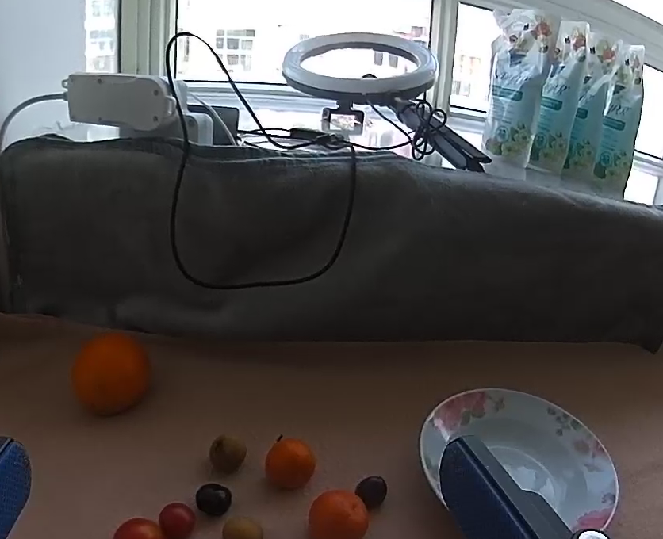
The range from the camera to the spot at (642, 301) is 21 inches.
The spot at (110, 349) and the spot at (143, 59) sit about 34 inches from each other.
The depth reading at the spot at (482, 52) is 46 inches.
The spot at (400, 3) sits 43 inches from the camera.
